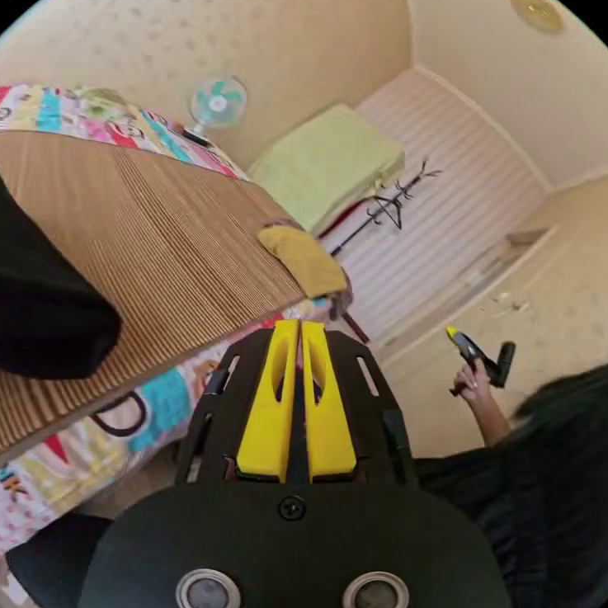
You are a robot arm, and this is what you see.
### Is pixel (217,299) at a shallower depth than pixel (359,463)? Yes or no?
No.

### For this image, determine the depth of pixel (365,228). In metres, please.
2.50 m.

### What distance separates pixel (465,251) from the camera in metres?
2.26 m.

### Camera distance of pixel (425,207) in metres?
2.28 m.

